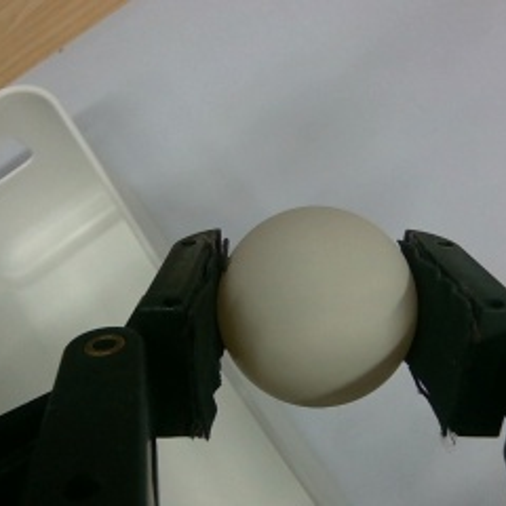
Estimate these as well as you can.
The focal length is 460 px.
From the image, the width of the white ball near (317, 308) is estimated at 1.6 inches.
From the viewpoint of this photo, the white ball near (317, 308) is 3.4 inches away.
